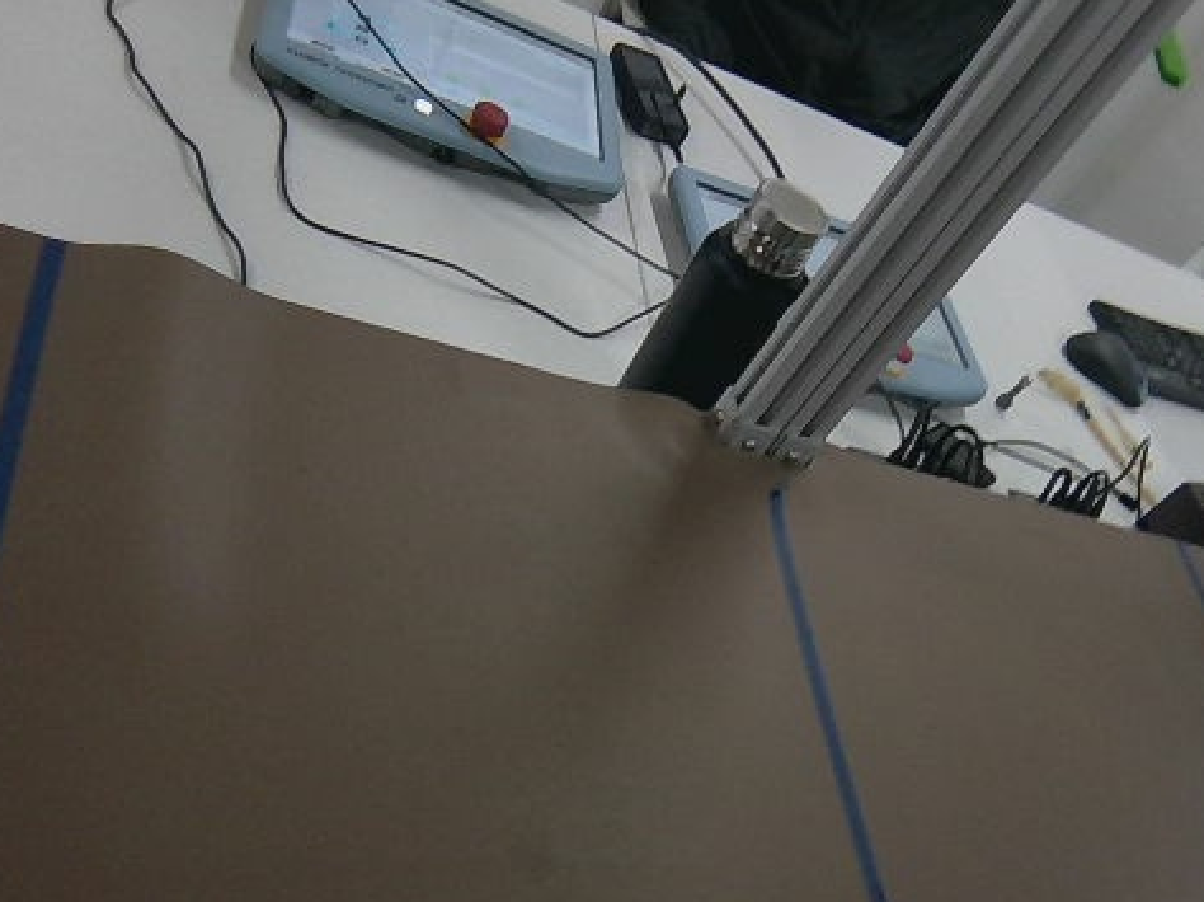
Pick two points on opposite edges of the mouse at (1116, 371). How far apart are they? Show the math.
Actual size ≈ 10.0 cm
Edge pixels: (1079, 334), (1144, 398)
Size in the image = √((1144 - 1079)² + (398 - 334)²) = 91 px
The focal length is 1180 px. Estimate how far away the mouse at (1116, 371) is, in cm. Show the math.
Depth = focal length × actual size / size in the image = 1180 × 10.0 / 91 = 129.7 cm
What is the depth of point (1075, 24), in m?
0.526
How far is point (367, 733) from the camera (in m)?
0.500
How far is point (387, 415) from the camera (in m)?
0.609
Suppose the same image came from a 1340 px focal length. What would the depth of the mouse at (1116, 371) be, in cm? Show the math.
Depth = focal length × actual size / size in the image = 1340 × 10.0 / 91 = 147.3 cm
